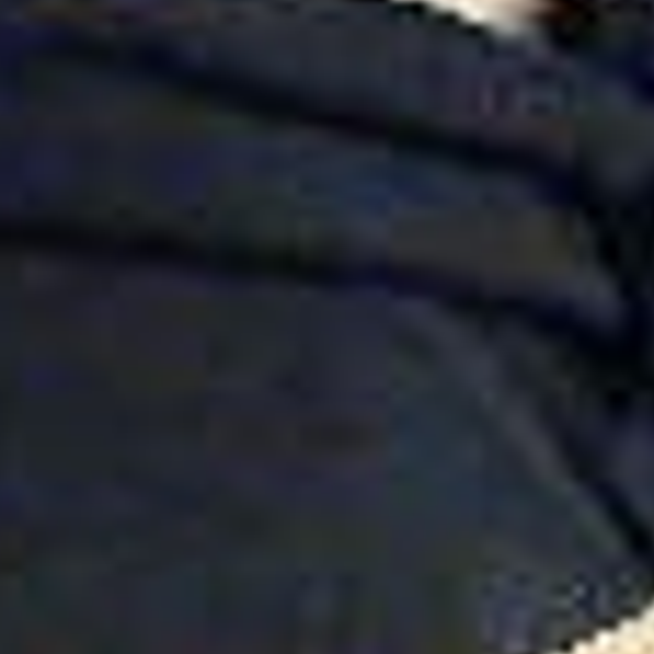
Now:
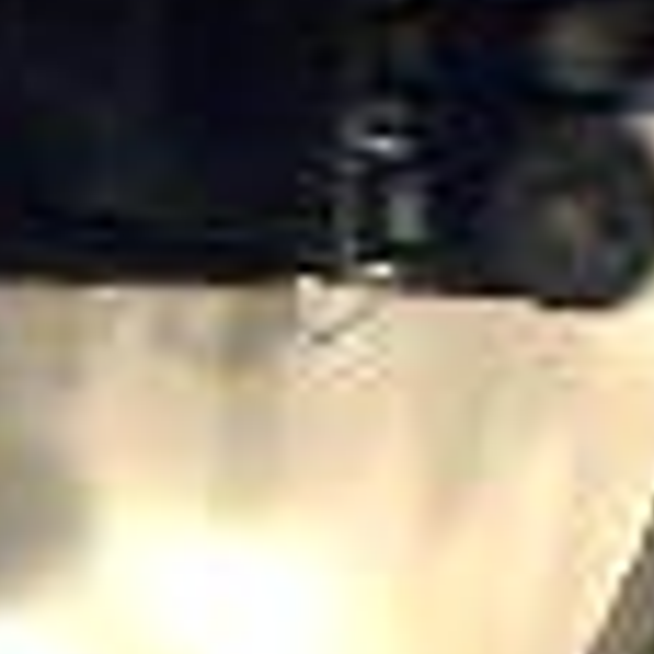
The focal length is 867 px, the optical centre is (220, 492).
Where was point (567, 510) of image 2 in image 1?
out of view
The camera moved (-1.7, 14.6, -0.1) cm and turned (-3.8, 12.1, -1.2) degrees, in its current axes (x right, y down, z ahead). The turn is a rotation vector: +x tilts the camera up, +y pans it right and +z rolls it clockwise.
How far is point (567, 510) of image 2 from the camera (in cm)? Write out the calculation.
Same point in image 1: out of view, so can't triangulate
Estimated depth ≈ 50.1 cm
